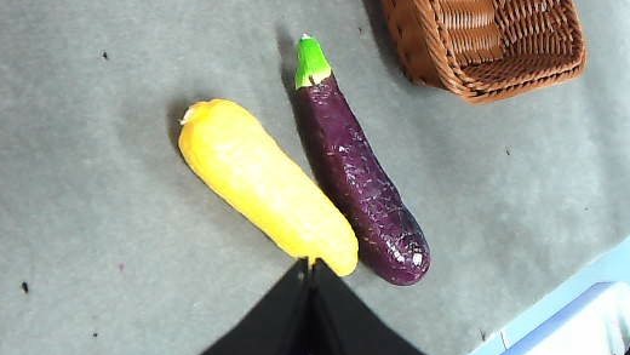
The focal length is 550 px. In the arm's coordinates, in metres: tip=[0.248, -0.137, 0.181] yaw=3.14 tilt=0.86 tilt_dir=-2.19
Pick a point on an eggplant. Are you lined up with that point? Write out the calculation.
Eggplant: pixel (350, 173)
Spot straight below the gripper: (114, 310)
Offset right in the picture ≈ 0.128 m
Offset up in the picture ≈ 0.083 m
Picture right, in the arm's axes = (cos(yaw), sin(yaw)) = (cos(3.14), sin(3.14)) = (-1.000, 0.002)
Picture up, in the arm's axes = (-sin(yaw), cos(yaw)) = (-0.002, -1.000)
Move = offset right · picture right + offset up · picture up = 0.128 · (-1.000, 0.002) + 0.083 · (-0.002, -1.000) = (-0.128, -0.083) m
Goal = tip + move = (0.248, -0.137) + (-0.128, -0.083) = (0.120, -0.220) m
Distance to move = √((-0.128)² + (-0.083)²) = 0.153 m
Lined up (within 0.02 m)? 0.153 ≥ 0.02, so no
